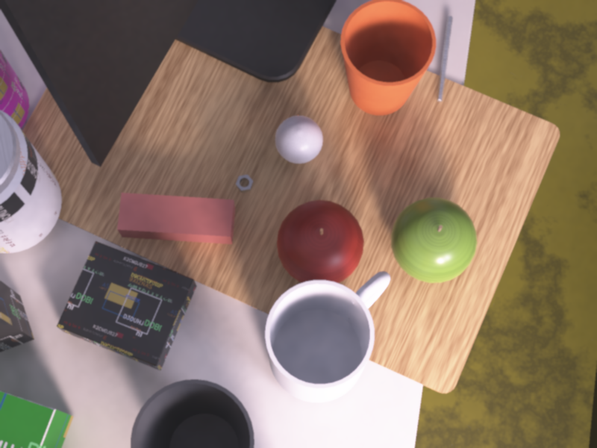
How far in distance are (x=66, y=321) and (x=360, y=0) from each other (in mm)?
379

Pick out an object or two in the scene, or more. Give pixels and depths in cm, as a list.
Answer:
- nut (243, 178): 87.7 cm
- ball (298, 139): 84.9 cm

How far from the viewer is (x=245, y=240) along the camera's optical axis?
2.846 feet

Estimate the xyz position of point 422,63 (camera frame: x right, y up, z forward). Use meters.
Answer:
(0.100, 0.130, 0.845)

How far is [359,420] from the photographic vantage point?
0.832 m

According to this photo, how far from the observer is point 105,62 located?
0.699m

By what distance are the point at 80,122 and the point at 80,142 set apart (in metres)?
0.039

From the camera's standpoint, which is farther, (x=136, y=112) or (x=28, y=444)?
(x=136, y=112)

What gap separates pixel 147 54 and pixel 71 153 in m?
0.156

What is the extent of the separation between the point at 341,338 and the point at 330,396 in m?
0.062

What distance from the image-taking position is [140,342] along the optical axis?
2.683 ft

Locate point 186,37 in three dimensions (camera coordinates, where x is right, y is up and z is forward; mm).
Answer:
(-97, 161, 904)

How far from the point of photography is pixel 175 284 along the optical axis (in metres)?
0.830

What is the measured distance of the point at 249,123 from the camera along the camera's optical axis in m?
0.894

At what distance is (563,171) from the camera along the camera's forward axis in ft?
5.624

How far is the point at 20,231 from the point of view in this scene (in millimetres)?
815

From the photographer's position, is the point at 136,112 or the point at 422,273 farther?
the point at 136,112

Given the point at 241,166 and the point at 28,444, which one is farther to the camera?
the point at 241,166
